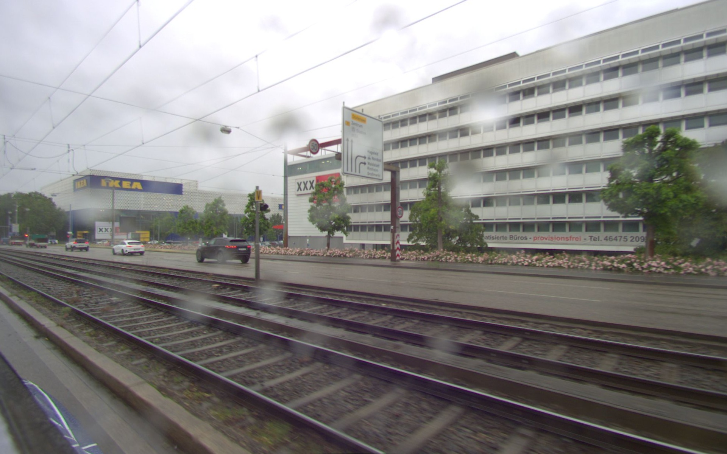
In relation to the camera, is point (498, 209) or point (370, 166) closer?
point (370, 166)

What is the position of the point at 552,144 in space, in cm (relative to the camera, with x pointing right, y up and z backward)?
(2423, 985, -4705)

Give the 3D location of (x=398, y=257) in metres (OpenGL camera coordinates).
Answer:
(2.55, -1.95, -23.55)

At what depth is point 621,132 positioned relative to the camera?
42.2 m

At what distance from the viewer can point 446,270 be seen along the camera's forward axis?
19.4 meters

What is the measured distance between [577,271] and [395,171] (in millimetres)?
11126

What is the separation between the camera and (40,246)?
6614 cm

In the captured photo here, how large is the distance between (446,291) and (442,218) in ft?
45.3

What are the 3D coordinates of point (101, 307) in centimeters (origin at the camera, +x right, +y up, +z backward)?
(-661, -204, -974)

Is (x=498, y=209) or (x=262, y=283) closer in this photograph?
(x=262, y=283)

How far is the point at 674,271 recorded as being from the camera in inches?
629

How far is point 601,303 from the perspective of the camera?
30.2ft

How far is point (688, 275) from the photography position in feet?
51.6

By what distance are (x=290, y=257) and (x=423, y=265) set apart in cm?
1561

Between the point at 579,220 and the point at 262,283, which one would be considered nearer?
the point at 262,283

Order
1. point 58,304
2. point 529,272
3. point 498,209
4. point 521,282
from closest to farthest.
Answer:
point 58,304
point 521,282
point 529,272
point 498,209

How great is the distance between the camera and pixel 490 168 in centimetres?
5243

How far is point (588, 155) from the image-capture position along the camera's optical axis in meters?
44.3

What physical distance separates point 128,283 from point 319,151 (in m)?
9.87

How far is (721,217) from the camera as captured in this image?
2447 cm

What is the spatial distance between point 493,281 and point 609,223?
3677cm

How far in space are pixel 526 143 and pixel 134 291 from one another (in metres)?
48.9

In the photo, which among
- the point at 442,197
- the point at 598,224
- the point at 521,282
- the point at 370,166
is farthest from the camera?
the point at 598,224
